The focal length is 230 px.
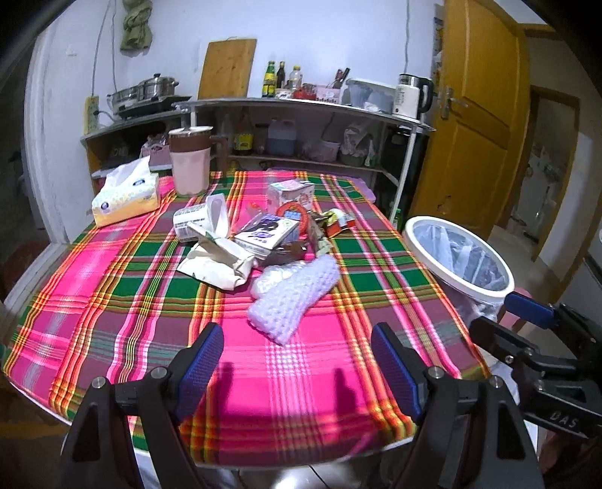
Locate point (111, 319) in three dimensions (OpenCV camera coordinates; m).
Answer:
(-0.195, 0.059, 0.178)

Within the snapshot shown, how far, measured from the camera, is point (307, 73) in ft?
3.342

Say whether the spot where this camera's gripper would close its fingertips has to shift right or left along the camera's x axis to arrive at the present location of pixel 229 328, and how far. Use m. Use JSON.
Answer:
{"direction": "left", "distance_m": 0.062}

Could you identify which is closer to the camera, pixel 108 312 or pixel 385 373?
pixel 385 373

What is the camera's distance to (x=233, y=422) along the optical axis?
13.1cm

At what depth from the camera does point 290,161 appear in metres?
1.245

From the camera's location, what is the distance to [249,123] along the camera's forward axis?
3.601ft

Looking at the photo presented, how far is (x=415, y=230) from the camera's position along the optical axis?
0.414 m

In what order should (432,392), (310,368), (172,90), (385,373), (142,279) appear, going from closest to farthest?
(432,392) < (385,373) < (310,368) < (142,279) < (172,90)

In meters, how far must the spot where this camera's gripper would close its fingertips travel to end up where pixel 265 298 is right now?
0.069

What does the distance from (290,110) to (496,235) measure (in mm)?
2302

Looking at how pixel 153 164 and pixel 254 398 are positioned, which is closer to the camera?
pixel 254 398

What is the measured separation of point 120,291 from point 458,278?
438 millimetres

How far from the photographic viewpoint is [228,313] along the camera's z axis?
212 mm

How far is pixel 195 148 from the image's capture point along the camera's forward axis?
36.4 cm

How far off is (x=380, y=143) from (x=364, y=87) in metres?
0.407

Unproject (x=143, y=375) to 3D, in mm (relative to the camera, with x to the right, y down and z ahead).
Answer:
(-129, 93, 144)

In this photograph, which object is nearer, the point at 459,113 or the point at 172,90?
the point at 459,113

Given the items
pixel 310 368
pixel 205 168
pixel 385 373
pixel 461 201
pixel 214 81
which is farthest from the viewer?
pixel 461 201

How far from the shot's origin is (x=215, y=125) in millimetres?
1094

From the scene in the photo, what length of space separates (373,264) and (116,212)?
1.418ft

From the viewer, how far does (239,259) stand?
0.738 feet

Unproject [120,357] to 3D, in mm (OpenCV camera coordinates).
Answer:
(-160, 85, 149)

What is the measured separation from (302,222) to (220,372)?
0.752 ft

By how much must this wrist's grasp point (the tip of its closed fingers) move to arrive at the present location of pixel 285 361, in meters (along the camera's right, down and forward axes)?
(-0.010, 0.047, 0.048)

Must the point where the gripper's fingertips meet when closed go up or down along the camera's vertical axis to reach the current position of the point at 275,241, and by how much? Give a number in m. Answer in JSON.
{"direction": "up", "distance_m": 0.058}

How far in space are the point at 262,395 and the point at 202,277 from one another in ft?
0.464
